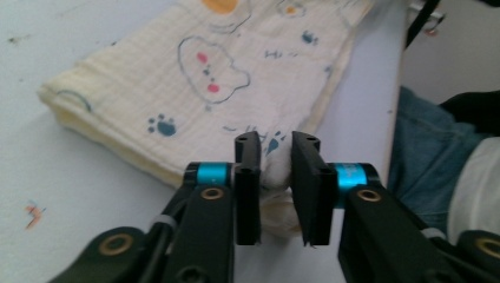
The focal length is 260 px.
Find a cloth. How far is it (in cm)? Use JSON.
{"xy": [228, 70], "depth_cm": 18.2}
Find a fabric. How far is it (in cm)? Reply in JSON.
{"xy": [436, 142], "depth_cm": 30.0}
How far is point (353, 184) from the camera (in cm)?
7.7
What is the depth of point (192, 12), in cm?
19.8
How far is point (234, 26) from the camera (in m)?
0.21
